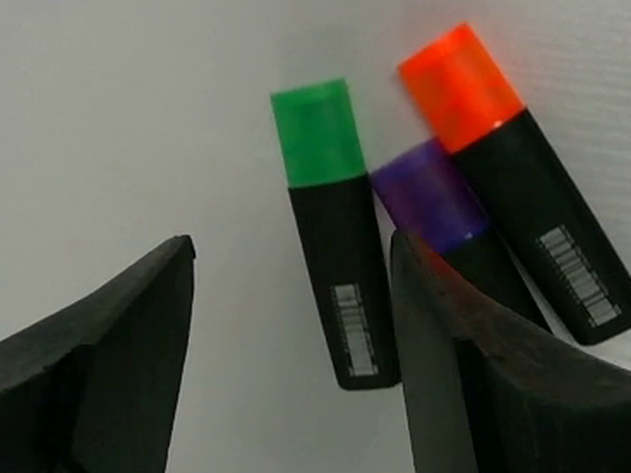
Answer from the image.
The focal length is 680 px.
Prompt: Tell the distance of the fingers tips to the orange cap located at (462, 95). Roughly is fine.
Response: 8 cm

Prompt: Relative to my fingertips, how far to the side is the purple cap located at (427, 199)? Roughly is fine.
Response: 4 cm right

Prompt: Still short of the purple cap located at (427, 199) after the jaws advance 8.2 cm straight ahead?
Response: no

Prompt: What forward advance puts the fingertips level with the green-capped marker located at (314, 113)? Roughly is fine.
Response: 7 cm

